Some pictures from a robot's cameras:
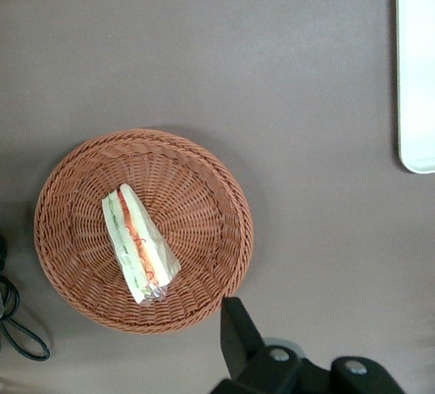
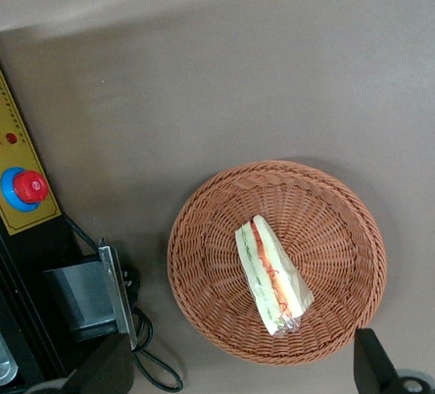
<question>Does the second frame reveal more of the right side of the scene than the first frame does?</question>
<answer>No</answer>
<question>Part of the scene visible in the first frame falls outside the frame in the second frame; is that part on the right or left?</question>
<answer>Right</answer>
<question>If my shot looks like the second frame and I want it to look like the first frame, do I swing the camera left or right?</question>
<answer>Right</answer>
